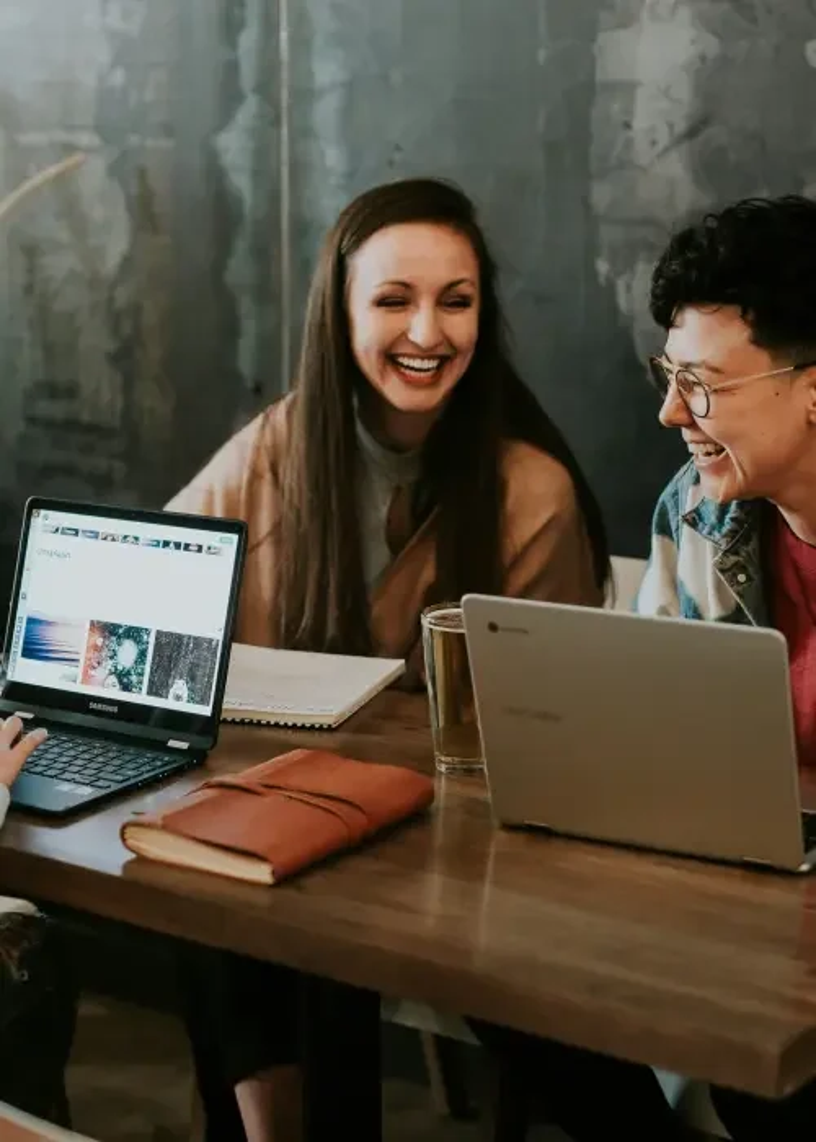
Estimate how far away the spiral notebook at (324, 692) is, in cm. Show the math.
Edge pixels: (229, 662), (399, 677)
True size: about 20.2 cm
Size in the image = sqrt((399 - 229)^2 + (677 - 662)^2) = 171 px
Focal length: about 1600 px
Depth = focal length * true size / size in the image = 1600 * 20.2 / 171 = 189.0 cm
